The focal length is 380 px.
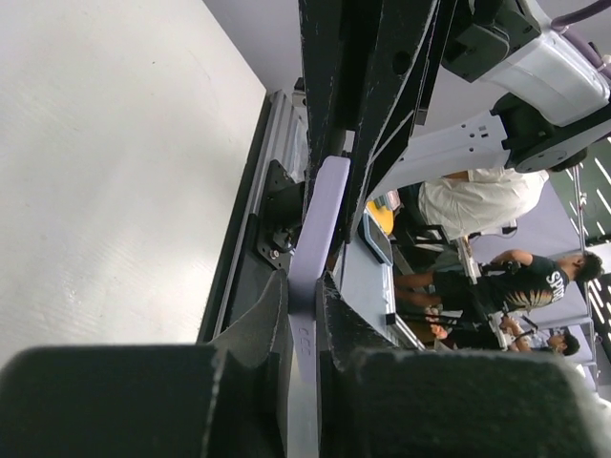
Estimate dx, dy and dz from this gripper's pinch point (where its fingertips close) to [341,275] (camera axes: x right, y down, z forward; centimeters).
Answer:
(7.0, 6.4, 60.6)

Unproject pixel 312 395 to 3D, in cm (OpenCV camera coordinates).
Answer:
(0.8, 23.0, 53.6)

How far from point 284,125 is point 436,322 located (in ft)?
10.576

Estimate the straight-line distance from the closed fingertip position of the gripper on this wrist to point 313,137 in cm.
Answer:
6.5

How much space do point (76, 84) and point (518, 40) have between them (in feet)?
1.226

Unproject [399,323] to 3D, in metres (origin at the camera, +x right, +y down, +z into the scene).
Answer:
(0.227, 0.219, 0.923)

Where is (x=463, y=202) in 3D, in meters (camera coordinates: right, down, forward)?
(0.858, -0.178, 2.053)

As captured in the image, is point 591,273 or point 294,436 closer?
point 294,436

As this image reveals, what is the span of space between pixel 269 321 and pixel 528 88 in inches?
14.20

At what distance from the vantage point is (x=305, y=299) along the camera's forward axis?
0.436ft

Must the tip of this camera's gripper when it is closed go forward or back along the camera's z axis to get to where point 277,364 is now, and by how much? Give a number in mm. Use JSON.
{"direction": "back", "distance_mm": 84}

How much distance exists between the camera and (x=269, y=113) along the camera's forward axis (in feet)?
2.291

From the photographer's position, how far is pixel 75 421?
0.030 metres

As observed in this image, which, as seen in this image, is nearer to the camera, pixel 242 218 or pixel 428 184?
pixel 242 218

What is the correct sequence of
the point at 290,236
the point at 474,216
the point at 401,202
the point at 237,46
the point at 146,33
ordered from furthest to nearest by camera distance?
the point at 401,202
the point at 474,216
the point at 237,46
the point at 290,236
the point at 146,33

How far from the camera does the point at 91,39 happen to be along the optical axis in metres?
0.372

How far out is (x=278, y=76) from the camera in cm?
74.0

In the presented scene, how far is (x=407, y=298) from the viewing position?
3.655 meters

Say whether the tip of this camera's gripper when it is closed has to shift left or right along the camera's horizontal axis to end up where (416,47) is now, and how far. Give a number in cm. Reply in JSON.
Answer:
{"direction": "right", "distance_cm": 4.7}

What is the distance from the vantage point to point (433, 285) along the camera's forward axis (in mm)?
3563

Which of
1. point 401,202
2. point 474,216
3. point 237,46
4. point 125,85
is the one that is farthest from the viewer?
point 401,202

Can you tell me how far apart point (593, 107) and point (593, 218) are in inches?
167.80

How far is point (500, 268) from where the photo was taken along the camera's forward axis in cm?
321.4

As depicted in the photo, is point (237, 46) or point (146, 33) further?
point (237, 46)

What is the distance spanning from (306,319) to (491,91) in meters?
0.723

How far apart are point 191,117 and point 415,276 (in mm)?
3456

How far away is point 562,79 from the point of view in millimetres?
333
